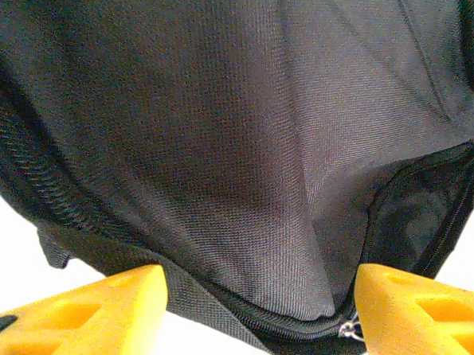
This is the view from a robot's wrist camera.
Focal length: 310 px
The backpack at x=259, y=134: nearer than 4 inches to the end effector's fingertips?

yes

